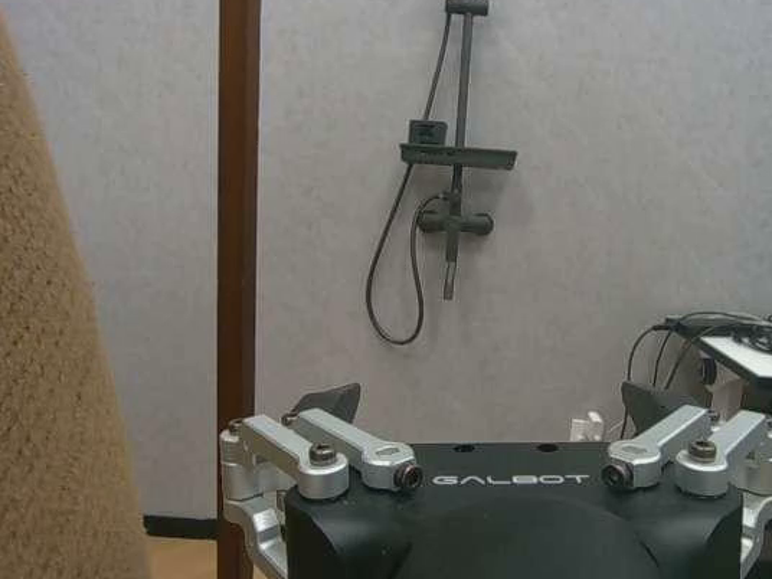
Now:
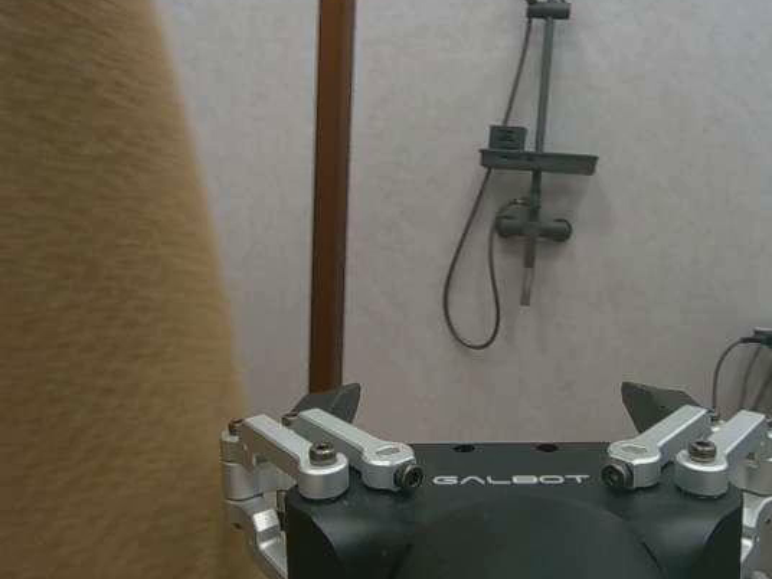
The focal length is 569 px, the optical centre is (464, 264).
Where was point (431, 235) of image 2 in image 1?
[352, 230]
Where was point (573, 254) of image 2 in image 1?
[495, 248]
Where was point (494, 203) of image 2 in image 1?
[416, 198]
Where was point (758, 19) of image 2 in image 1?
[665, 22]
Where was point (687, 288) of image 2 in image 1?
[603, 280]
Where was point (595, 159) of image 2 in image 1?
[514, 154]
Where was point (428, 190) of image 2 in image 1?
[349, 185]
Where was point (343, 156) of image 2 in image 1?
[249, 150]
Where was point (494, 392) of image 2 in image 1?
[419, 387]
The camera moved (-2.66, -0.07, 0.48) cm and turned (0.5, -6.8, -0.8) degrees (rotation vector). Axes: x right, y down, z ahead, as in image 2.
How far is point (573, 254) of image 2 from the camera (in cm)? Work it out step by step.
Match in image 1: (495, 248)
Lens distortion: small
Corrected for the turn = (495, 248) rotated by (-0.5, 6.8, 0.8) degrees = (564, 254)
Shift in x = 564 − 573 = -9 px, too small to triangulate
Depth ≈ 147.6 cm
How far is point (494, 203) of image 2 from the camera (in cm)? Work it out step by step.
Match in image 1: (416, 198)
Lens distortion: small
Corrected for the turn = (416, 198) rotated by (-0.5, 6.8, 0.8) degrees = (485, 203)
Shift in x = 485 − 494 = -9 px, too small to triangulate
Depth ≈ 148.3 cm
